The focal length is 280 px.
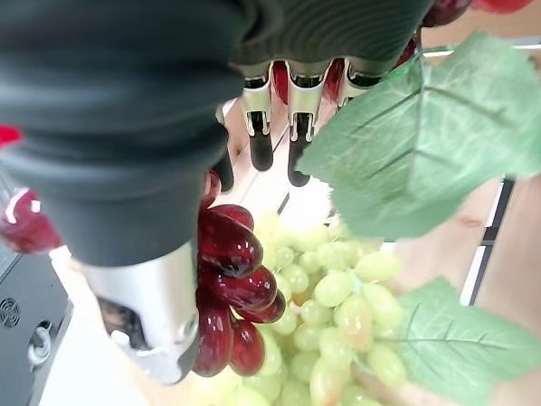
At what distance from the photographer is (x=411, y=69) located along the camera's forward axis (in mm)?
87

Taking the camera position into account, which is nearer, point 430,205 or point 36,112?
point 36,112

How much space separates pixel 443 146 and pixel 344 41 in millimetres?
43

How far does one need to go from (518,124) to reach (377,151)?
1.43 inches

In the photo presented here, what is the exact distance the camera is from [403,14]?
7.2 centimetres

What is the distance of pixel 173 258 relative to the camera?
0.219 feet

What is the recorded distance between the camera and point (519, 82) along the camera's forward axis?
0.263 feet

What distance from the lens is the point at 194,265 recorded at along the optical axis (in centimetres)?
7.5

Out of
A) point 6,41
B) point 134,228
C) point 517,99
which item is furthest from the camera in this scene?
point 517,99

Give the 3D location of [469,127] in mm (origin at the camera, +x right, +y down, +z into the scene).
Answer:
(58, -22, 86)

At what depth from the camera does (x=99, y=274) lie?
0.205 feet

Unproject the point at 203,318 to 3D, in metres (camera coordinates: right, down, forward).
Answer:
(-0.024, 0.041, 0.098)

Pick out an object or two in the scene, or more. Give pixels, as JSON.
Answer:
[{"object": "large green leaf", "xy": [421, 136]}]

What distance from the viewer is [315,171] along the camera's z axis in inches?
4.12

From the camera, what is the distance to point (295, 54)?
0.085m

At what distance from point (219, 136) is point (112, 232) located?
1.18 inches

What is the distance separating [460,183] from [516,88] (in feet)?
0.093

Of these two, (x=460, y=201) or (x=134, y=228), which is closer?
(x=134, y=228)
